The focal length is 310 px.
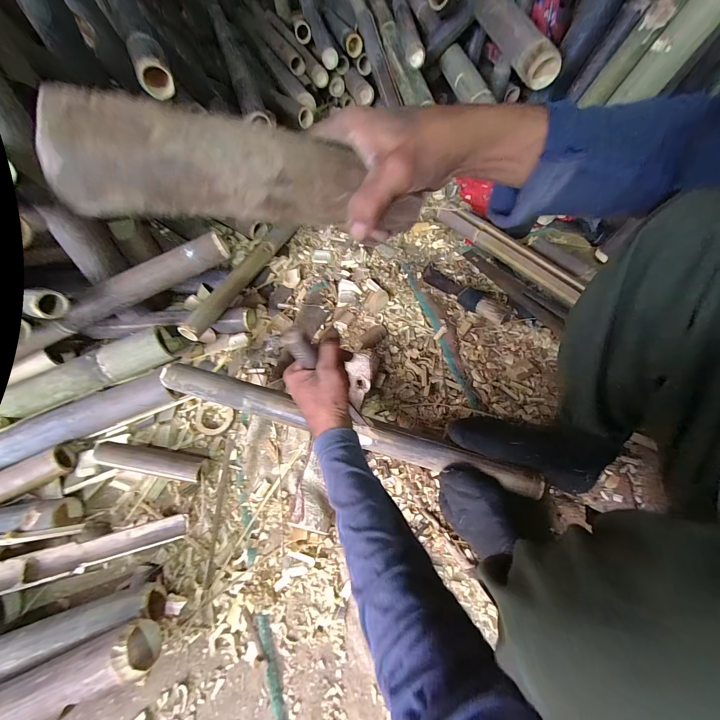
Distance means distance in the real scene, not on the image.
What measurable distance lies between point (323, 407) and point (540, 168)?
300 millimetres

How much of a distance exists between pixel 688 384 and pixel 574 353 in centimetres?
10.2

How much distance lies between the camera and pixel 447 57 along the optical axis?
0.933 metres

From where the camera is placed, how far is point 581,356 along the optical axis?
0.357 meters

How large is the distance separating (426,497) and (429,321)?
36.4 cm

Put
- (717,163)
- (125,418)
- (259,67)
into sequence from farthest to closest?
(259,67), (125,418), (717,163)

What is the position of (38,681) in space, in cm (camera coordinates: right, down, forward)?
(-37.9, 37.9, 36.6)

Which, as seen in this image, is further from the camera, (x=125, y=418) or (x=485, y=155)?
(x=125, y=418)

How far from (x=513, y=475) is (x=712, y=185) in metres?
0.414

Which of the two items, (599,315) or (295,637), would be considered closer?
(599,315)

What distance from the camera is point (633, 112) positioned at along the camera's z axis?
0.834 ft

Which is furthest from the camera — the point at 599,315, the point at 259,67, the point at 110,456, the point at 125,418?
the point at 259,67

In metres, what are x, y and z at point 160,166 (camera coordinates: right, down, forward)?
(-0.125, -0.121, 0.194)

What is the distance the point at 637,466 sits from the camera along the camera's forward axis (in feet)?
1.752

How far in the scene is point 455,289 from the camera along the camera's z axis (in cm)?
72.6

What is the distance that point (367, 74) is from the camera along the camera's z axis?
1.089 meters

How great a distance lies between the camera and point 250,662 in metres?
0.445

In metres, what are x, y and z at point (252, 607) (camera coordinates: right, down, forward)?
(-0.163, 0.377, 0.473)

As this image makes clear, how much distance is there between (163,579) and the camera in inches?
19.63

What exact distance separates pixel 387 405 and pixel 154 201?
49.2 cm

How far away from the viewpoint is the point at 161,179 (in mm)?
199

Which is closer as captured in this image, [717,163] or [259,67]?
[717,163]

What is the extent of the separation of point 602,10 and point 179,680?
1.432 metres
